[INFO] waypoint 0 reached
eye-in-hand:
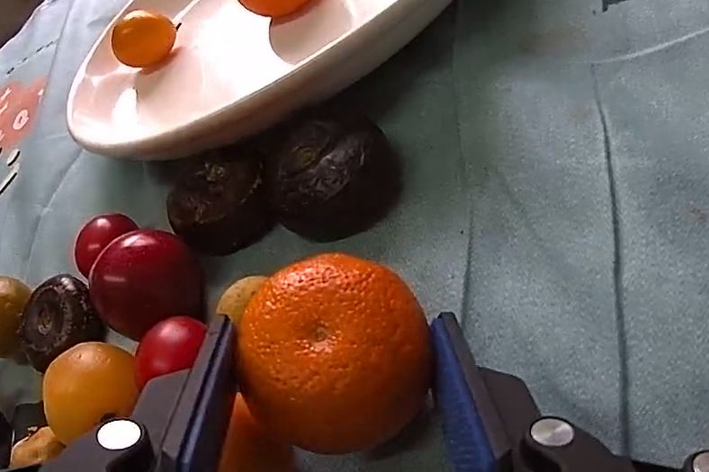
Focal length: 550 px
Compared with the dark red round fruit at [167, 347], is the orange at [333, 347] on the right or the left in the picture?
Right.
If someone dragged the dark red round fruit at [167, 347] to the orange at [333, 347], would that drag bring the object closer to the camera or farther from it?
Closer.
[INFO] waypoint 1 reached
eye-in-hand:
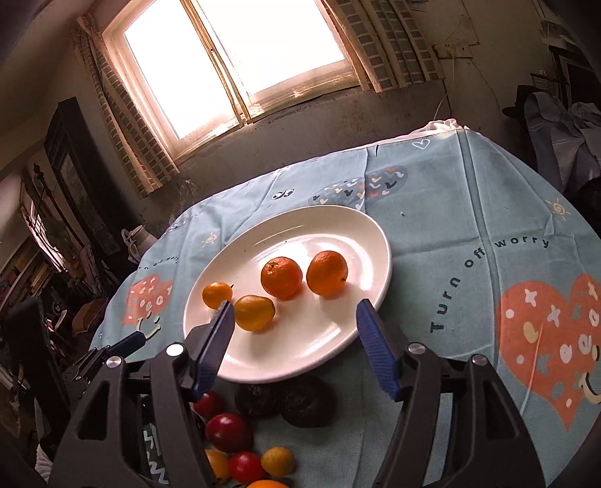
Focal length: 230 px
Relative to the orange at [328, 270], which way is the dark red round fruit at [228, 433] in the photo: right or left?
Left.
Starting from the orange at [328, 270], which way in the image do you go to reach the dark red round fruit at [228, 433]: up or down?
Down.
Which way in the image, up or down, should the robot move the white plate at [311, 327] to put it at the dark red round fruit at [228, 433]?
Down.
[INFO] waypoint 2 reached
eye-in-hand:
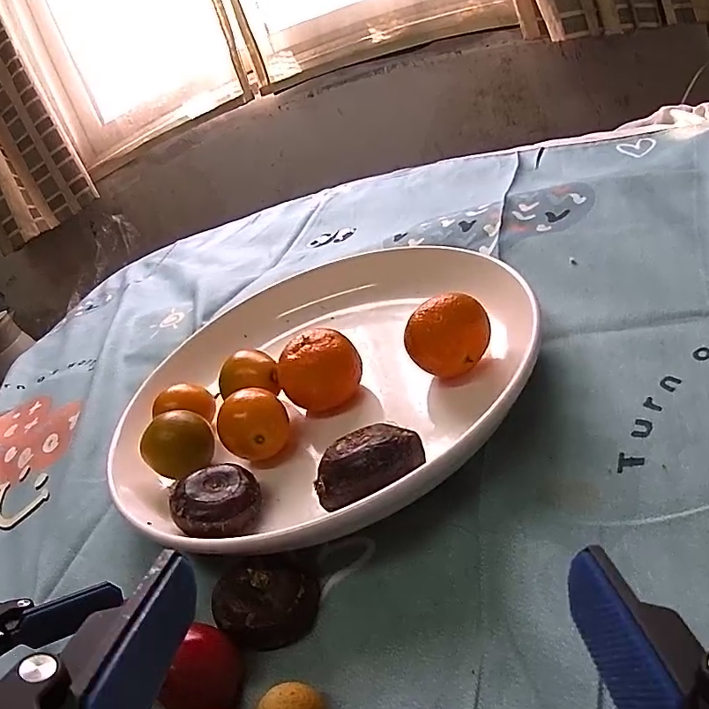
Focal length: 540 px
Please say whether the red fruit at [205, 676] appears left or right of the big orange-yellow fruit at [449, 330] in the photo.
Left.
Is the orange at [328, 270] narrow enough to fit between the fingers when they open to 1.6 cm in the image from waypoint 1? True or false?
False.
